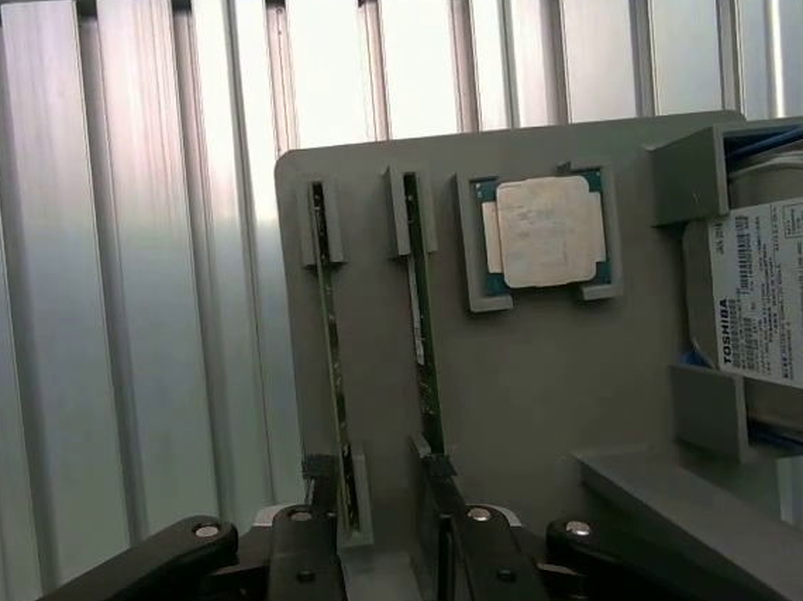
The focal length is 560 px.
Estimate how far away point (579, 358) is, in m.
0.237
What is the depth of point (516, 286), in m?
0.223
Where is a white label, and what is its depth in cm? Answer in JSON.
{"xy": [757, 239], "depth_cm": 19.0}
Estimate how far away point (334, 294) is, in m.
0.232
